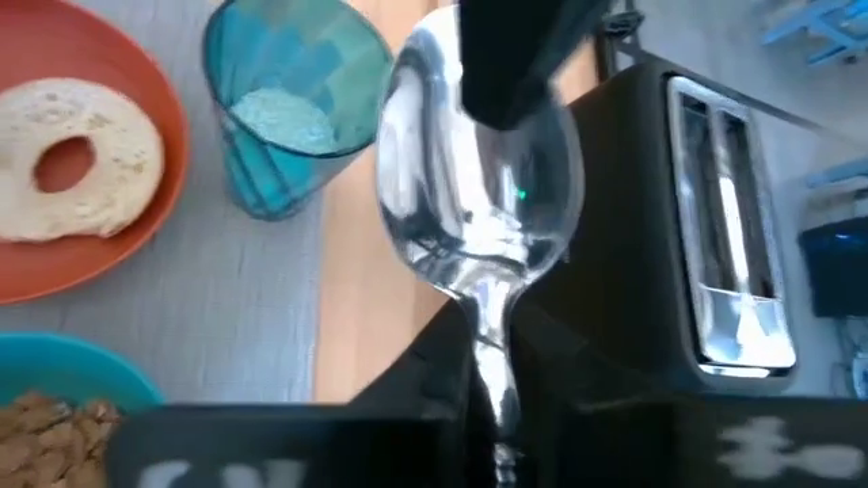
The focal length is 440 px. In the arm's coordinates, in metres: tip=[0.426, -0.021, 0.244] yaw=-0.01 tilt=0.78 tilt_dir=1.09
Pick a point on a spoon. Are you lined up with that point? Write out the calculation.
Spoon: pixel (475, 176)
Where the gripper would land if it went straight down: (308, 364)
Offset right in the picture ≈ -0.009 m, ignoring height (the point only appears right of the landing spot because of the viewpoint)
Offset up in the picture ≈ 0.029 m
Picture right, in the arm's axes = (cos(yaw), sin(yaw)) = (cos(-0.01), sin(-0.01)) = (1.000, -0.010)
Picture up, in the arm's axes = (-sin(yaw), cos(yaw)) = (0.010, 1.000)
Move = offset right * picture right + offset up * picture up = -0.009 * (1.000, -0.010) + 0.029 * (0.010, 1.000) = (-0.009, 0.029) m
New position = tip + move = (0.426, -0.021) + (-0.009, 0.029) = (0.417, 0.008) m
Distance to move = sqrt((-0.009)^2 + 0.029^2) = 0.030 m
Lined up (within 0.02 m)? 0.030 >= 0.02, so no
